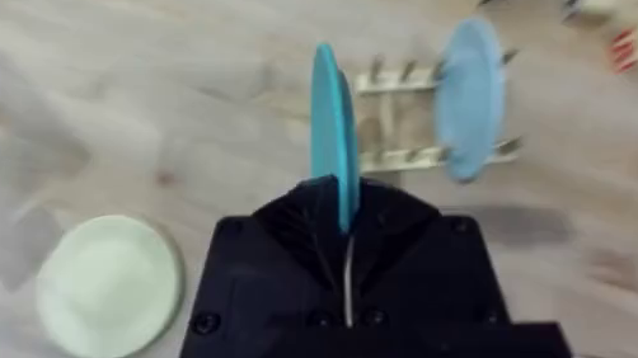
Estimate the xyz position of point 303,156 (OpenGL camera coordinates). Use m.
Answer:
(-0.013, 0.019, -0.402)

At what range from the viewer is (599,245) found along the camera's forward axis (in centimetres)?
37.8

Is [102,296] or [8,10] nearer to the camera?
[102,296]

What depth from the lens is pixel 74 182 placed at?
0.414 m

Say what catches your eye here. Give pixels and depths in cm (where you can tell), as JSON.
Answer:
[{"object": "paler sky-blue plate", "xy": [470, 99], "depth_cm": 31.6}, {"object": "wooden rack", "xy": [394, 123], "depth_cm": 39.8}, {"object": "turquoise plate", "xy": [333, 137]}]

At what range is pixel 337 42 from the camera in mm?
410

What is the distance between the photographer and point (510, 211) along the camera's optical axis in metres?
0.386

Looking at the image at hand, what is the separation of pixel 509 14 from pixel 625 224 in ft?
0.675

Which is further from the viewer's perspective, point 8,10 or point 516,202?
point 8,10

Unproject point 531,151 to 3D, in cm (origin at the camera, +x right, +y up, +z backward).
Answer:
(18.2, 2.3, -38.9)

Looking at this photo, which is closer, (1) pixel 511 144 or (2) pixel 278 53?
(1) pixel 511 144

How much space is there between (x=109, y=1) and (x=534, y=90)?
0.393m

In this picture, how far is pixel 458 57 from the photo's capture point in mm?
338

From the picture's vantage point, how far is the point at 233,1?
422 millimetres

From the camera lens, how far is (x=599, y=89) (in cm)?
38.9

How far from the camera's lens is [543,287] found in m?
0.378

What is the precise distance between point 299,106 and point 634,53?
28.3cm

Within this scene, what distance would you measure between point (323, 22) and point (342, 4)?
0.95 inches
